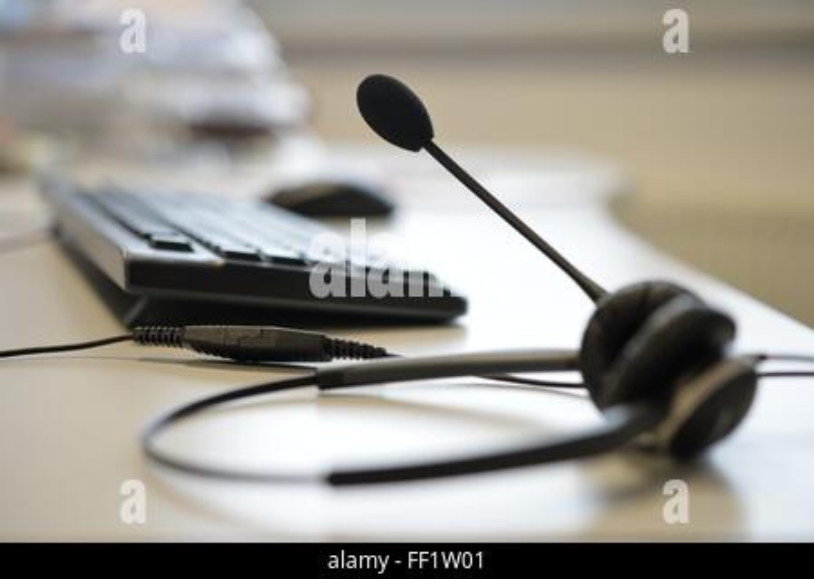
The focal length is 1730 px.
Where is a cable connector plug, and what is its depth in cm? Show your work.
Pixel: (257, 342)
Edge pixels: (132, 333), (388, 353)
Size in pixels = √((388 - 132)² + (353 - 333)²) = 257 px
Physical size ≈ 9.8 cm
Depth = focal length × physical size / size in pixels = 1730 × 9.8 / 257 = 66.0 cm
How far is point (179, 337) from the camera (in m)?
0.675
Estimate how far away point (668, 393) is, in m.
0.556
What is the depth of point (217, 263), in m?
0.719
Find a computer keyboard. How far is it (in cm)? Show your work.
Pixel: (228, 257)
Edge pixels: (58, 225), (463, 304)
Size in pixels = √((463 - 58)² + (304 - 225)²) = 413 px
Physical size ≈ 17.8 cm
Depth = focal length × physical size / size in pixels = 1730 × 17.8 / 413 = 74.6 cm
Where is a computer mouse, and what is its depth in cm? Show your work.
Pixel: (333, 199)
Edge pixels: (270, 196), (393, 203)
Size in pixels = √((393 - 270)² + (203 - 196)²) = 123 px
Physical size ≈ 8.3 cm
Depth = focal length × physical size / size in pixels = 1730 × 8.3 / 123 = 116.7 cm
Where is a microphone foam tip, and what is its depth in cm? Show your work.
Pixel: (395, 113)
Edge pixels: (362, 82), (425, 143)
Size in pixels = √((425 - 362)² + (143 - 82)²) = 88 px
Physical size ≈ 3.4 cm
Depth = focal length × physical size / size in pixels = 1730 × 3.4 / 88 = 66.8 cm
